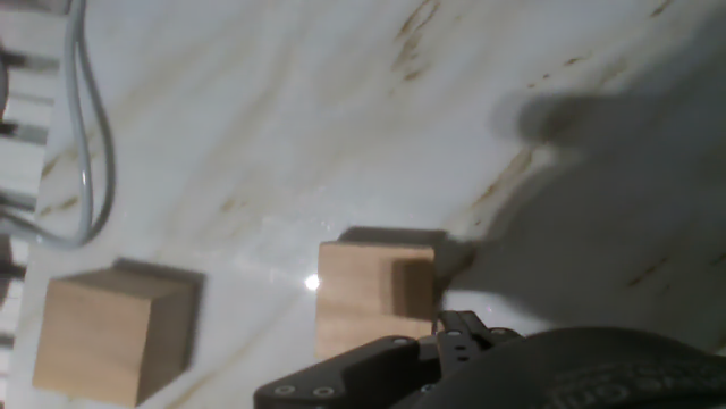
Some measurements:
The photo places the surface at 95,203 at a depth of 13.3 inches.
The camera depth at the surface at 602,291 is 12.1 inches.
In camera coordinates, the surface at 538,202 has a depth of 12.3 inches.
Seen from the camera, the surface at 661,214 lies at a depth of 12.0 inches.
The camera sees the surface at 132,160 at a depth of 13.2 inches.
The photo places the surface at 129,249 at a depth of 13.2 inches.
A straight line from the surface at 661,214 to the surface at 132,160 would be 13.0 inches long.
